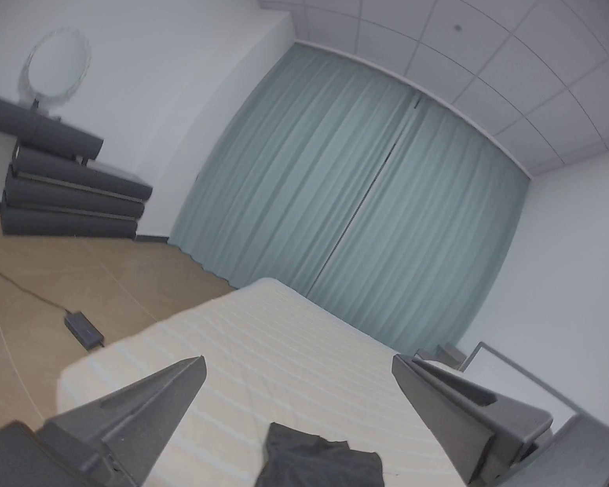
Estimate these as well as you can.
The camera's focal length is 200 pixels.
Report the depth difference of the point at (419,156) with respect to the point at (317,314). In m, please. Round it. approx. 0.5 metres
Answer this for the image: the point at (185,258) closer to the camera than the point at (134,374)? no
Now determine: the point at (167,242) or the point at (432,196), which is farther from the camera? the point at (167,242)
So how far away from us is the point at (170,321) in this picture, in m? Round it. approx. 0.5 metres
